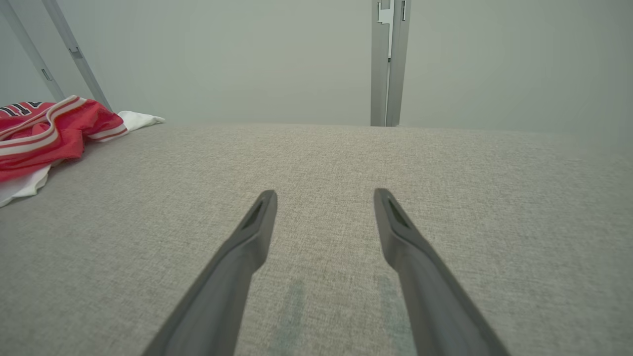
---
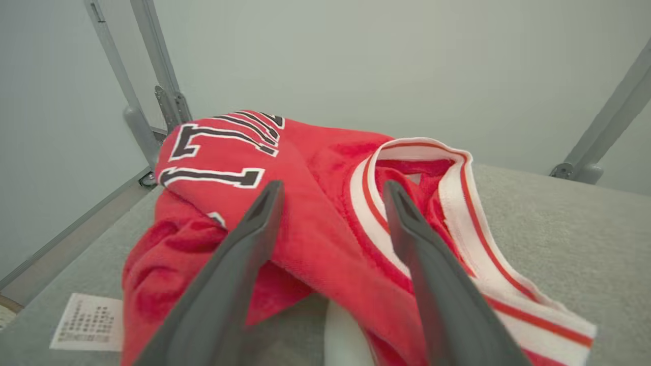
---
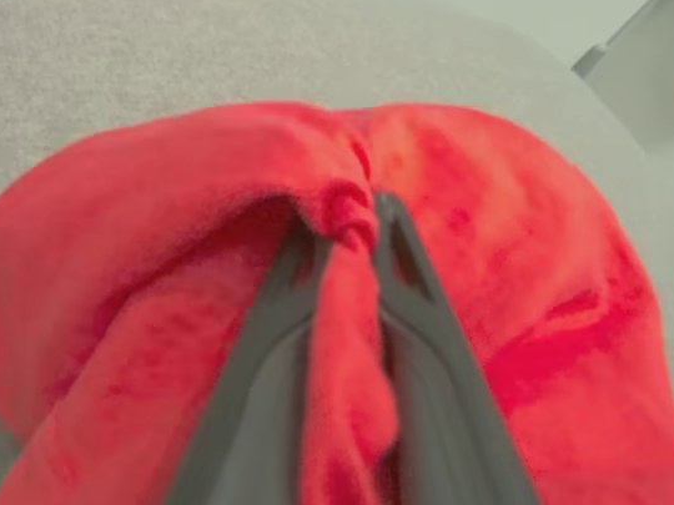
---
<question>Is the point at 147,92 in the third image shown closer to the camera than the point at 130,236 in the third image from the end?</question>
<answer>no</answer>
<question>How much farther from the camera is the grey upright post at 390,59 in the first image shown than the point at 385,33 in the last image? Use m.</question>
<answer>0.122 m</answer>
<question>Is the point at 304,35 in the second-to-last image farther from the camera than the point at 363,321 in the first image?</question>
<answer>yes</answer>
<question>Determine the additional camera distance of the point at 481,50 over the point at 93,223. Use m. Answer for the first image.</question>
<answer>0.259 m</answer>
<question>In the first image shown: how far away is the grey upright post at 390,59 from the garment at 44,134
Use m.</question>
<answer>0.568 m</answer>
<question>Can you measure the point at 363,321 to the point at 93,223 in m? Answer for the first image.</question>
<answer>0.222 m</answer>
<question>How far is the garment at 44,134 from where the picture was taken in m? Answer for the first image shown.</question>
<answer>0.265 m</answer>
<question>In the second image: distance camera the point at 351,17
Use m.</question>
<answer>0.425 m</answer>
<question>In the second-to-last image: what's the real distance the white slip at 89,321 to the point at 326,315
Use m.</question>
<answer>0.114 m</answer>
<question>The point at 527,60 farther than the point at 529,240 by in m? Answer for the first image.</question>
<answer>0.294 m</answer>
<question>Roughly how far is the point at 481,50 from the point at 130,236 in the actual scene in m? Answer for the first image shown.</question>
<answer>0.602 m</answer>
